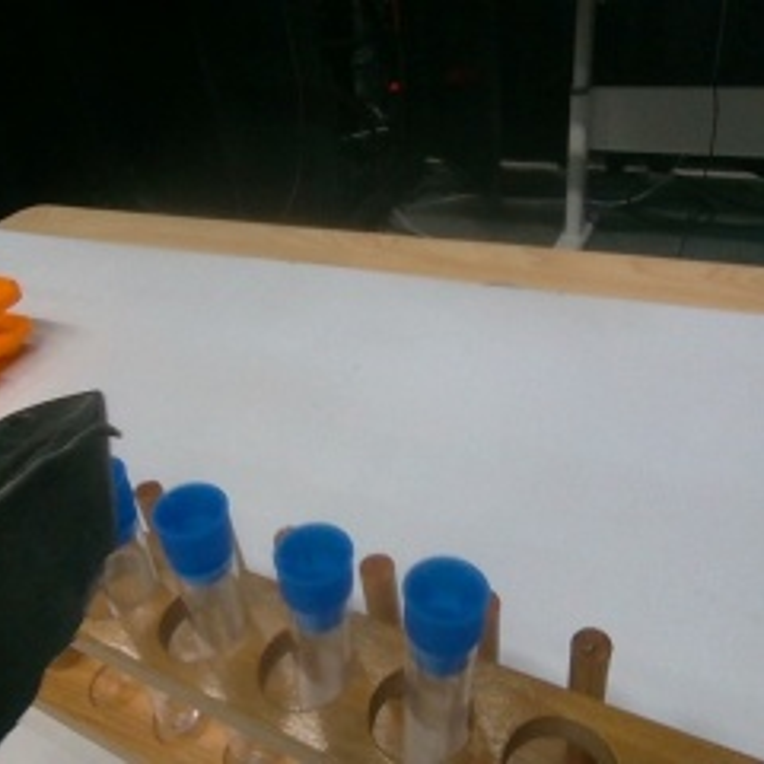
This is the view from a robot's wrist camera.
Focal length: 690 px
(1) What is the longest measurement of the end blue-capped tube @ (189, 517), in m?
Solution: 0.022
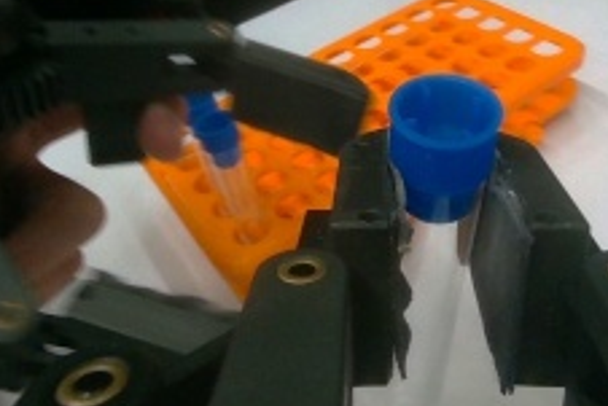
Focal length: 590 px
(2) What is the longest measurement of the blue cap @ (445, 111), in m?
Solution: 0.019
